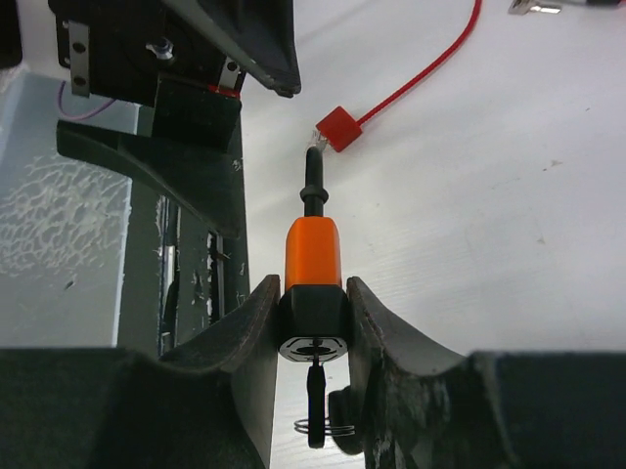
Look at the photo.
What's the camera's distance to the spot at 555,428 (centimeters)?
3.0 centimeters.
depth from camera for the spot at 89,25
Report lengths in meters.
0.186 meters.
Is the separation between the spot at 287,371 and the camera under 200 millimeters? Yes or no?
No.
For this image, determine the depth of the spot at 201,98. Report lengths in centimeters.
22.8 centimeters.
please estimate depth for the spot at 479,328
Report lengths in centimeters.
25.9 centimeters.
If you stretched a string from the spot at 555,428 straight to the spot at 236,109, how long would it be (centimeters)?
23.9 centimeters.
